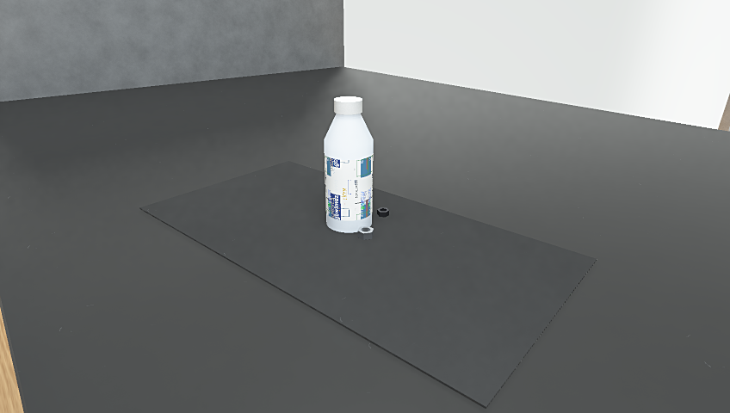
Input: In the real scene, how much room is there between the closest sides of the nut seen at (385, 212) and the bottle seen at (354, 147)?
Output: 12 mm
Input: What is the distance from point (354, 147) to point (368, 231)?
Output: 96 mm
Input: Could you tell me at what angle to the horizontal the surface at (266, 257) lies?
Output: 0 degrees
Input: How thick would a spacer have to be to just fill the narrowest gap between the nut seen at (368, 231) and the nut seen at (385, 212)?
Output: 44 mm
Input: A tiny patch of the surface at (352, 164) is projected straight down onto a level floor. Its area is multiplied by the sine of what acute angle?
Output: 0 degrees
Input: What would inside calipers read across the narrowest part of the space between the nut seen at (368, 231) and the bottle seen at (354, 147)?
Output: 5 mm
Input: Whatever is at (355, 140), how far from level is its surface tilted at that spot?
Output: 64 degrees
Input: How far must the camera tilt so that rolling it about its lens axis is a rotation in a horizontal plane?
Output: 66 degrees
